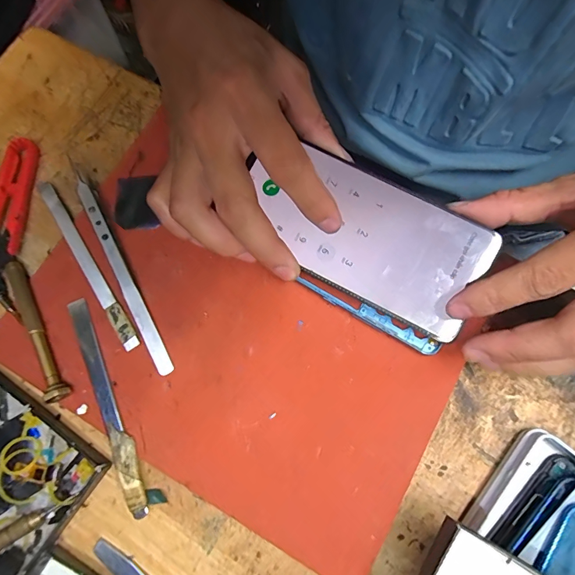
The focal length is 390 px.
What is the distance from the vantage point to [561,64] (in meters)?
0.21

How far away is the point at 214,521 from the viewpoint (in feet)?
0.70

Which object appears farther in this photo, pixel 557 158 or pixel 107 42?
pixel 107 42

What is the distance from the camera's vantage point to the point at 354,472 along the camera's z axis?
214 millimetres

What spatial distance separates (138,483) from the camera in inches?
8.32

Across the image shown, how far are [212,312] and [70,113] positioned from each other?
0.601ft

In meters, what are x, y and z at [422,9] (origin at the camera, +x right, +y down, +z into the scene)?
(0.082, -0.168, 0.237)

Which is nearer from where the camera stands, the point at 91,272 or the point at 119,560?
the point at 119,560

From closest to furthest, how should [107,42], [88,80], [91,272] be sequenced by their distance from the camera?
[91,272] < [88,80] < [107,42]

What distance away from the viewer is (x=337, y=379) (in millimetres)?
228

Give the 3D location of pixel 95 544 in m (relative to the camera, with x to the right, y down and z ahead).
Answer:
(-0.103, 0.138, 0.211)

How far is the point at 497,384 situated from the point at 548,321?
0.06m

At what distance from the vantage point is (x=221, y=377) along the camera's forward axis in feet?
0.75

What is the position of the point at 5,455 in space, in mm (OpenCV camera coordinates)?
(-156, 93, 217)

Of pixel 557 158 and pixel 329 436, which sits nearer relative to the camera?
pixel 329 436

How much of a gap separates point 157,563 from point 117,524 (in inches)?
1.17

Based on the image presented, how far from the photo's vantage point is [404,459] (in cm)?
21.6

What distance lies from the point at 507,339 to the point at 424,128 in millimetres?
181

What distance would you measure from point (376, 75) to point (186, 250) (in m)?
0.18

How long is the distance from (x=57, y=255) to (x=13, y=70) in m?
0.16

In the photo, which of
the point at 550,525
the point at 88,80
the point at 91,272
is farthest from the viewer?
the point at 88,80

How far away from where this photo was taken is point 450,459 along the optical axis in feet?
0.72

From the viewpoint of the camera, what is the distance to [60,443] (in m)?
0.22
